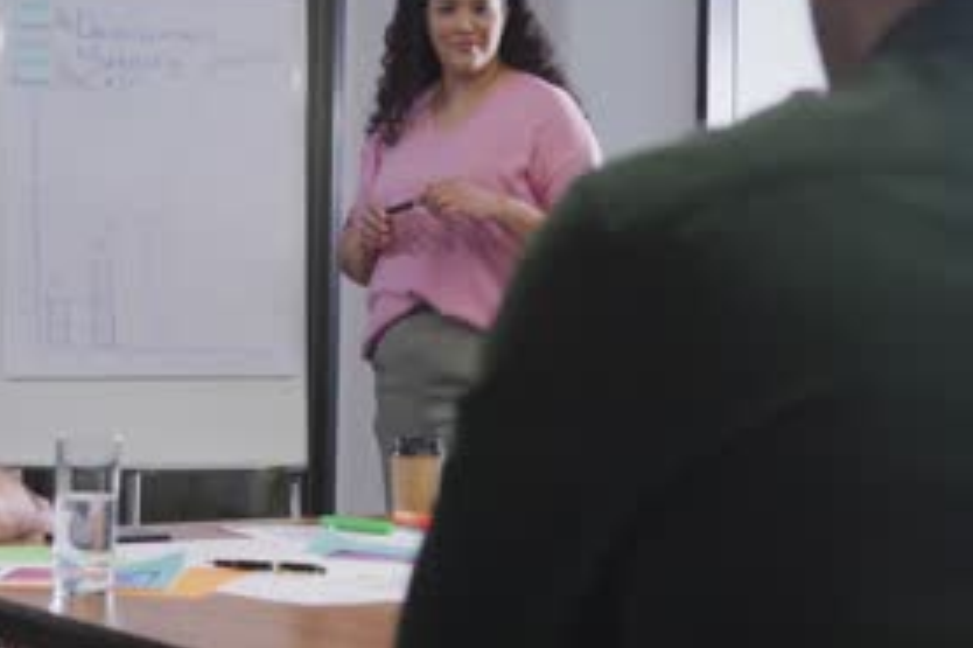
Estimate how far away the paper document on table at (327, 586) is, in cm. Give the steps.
Opposite edges: (224, 586), (408, 586)
Physical span ≈ 17.9 cm
Span in pixels = 408 − 224 = 184 px
Focal length ≈ 1880 px
Depth = focal length × physical span ÷ span in pixels = 1880 × 17.9 ÷ 184 = 182.9 cm
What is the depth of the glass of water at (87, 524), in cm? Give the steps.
Opposite edges: (88, 436), (84, 593)
Physical span ≈ 15.1 cm
Span in pixels = √((88 − 84)² + (593 − 436)²) = 157 px
Depth = focal length × physical span ÷ span in pixels = 1880 × 15.1 ÷ 157 = 180.8 cm
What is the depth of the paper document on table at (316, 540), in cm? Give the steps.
Opposite edges: (232, 529), (423, 540)
Physical span ≈ 21.6 cm
Span in pixels = √((423 − 232)² + (540 − 529)²) = 191 px
Depth = focal length × physical span ÷ span in pixels = 1880 × 21.6 ÷ 191 = 212.6 cm
